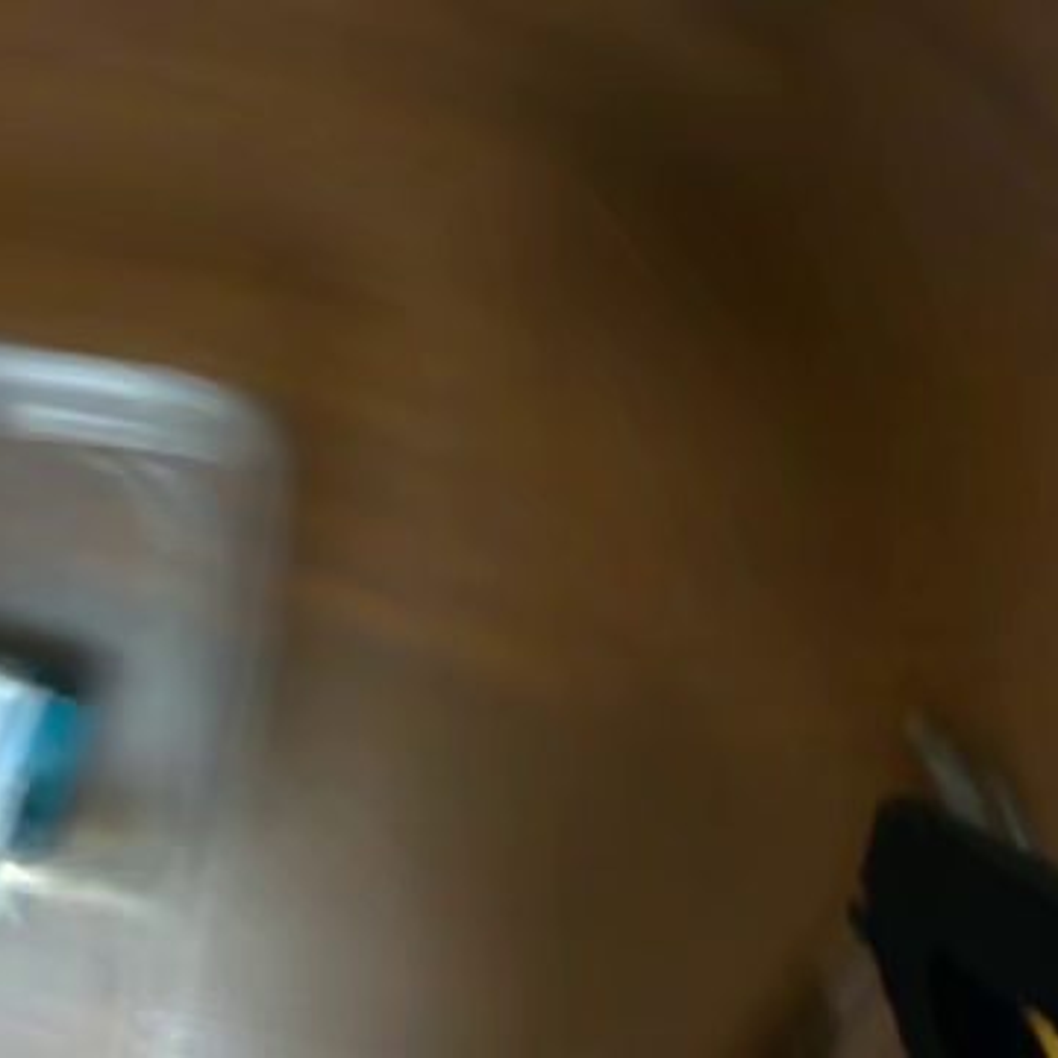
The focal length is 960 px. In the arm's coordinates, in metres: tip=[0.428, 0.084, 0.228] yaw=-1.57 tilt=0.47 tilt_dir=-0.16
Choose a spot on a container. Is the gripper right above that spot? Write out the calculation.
Container: pixel (30, 483)
Where the gripper would land: (344, 647)
Error right in the picture: about -0.108 m
Error up in the picture: about 0.055 m
Picture right, in the arm's axes = (cos(yaw), sin(yaw)) = (cos(-1.57), sin(-1.57)) = (0.001, -1.000)
Picture up, in the arm's axes = (-sin(yaw), cos(yaw)) = (1.000, 0.001)
Move = error right * picture right + error up * picture up = -0.108 * (0.001, -1.000) + 0.055 * (1.000, 0.001) = (0.055, 0.108) m
Target = tip + move = (0.428, 0.084) + (0.055, 0.108) = (0.483, 0.192) m
Distance to move = sqrt(0.055^2 + 0.108^2) = 0.121 m
Lined up (within 0.02 m)? 0.121 >= 0.02, so no
